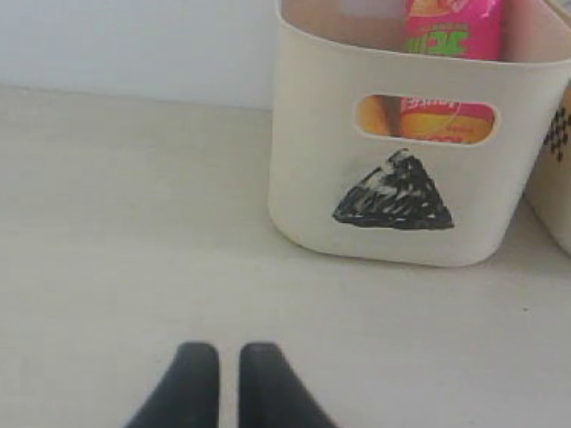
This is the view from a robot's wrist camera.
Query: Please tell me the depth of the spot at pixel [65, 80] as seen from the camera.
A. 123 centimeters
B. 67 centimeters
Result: B
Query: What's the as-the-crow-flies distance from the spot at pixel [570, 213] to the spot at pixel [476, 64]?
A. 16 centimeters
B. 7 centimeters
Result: A
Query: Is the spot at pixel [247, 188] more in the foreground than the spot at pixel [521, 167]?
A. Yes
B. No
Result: B
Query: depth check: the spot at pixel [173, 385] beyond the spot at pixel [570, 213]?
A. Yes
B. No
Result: B
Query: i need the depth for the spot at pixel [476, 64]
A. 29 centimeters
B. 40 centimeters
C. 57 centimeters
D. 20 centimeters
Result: B
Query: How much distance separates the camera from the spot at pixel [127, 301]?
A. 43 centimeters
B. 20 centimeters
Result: A
